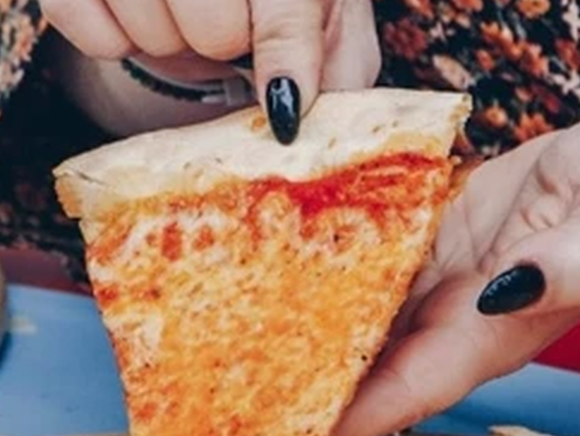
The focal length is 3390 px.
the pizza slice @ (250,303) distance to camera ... 36.2 inches.
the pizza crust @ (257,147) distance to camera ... 36.7 inches.
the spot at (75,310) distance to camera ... 42.5 inches.
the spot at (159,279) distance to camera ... 36.6 inches.
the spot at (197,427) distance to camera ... 35.4 inches.
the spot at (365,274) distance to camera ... 35.5 inches.
